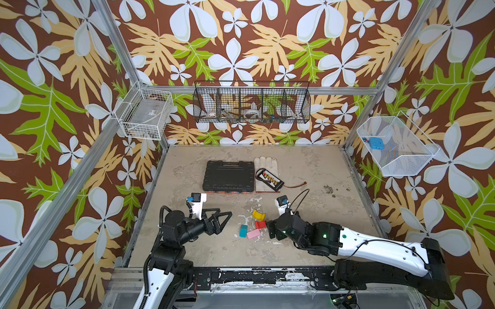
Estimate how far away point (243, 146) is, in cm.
124.4
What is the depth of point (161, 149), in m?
1.24
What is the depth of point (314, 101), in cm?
102.1
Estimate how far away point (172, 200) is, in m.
0.98
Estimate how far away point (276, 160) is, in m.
1.13
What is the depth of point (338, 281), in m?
0.66
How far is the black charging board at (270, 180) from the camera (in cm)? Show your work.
Edge pixels: (259, 172), (281, 188)
Actual size ≈ 14.7 cm
Size in pixels = √((281 − 259)² + (188 − 172)²) = 27 px
Focal length ≈ 190 px
Depth = focal length × actual size ÷ size in pixels = 190 × 14.7 ÷ 27 = 103.4 cm
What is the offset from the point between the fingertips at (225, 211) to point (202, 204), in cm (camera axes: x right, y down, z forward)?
-7.1, -4.0, -6.5
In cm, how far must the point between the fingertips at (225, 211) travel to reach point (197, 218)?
11.0
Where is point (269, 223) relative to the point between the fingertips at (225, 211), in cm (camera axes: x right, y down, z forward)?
16.1, 2.7, -5.9
